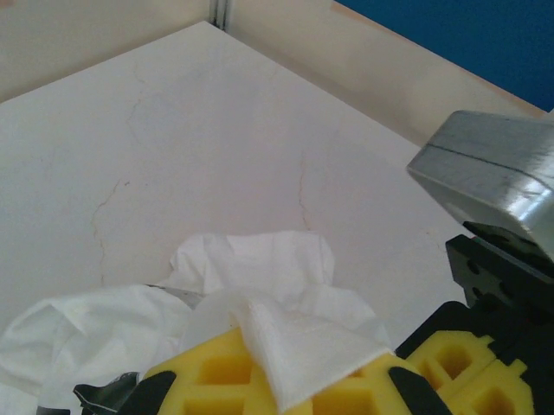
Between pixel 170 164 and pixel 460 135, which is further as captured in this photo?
pixel 170 164

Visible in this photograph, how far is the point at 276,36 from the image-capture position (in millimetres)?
715

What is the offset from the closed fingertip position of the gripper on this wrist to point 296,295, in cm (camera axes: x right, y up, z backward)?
(2.1, -6.9, -30.5)

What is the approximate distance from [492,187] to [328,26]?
2.179 feet

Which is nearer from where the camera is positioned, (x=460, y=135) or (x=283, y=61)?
(x=460, y=135)

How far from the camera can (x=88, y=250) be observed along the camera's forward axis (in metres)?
0.375

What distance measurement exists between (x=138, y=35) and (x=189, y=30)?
0.109 m

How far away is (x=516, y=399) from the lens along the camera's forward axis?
93mm

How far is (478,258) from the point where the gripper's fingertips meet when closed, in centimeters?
8.6

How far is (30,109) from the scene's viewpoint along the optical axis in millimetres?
470

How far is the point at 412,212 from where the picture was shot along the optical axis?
1.702 feet

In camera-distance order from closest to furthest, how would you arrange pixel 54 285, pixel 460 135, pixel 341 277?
pixel 460 135, pixel 54 285, pixel 341 277

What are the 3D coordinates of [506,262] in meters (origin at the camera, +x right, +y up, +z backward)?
(0.084, -0.020, -0.123)

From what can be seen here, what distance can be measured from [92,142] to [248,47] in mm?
378

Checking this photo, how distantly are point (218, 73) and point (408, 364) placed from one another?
2.056 ft

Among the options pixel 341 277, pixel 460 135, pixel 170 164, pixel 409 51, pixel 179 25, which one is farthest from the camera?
pixel 179 25

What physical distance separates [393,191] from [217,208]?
278 millimetres

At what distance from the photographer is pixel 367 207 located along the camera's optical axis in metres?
0.504

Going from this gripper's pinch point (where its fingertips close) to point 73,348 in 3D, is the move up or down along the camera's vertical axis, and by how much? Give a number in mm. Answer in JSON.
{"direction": "down", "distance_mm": 97}

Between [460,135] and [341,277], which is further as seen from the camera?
[341,277]

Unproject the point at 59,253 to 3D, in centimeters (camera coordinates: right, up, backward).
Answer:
(-23.6, -5.1, -36.5)

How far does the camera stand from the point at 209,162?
0.488 m

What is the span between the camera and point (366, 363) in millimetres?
66

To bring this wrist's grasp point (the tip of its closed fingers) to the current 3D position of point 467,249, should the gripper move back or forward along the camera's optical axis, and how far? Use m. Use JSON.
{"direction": "forward", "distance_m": 0.044}

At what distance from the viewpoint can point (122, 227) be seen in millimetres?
400

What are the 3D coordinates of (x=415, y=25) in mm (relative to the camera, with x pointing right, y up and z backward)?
(231, 305, -566)

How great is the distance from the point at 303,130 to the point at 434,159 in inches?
19.48
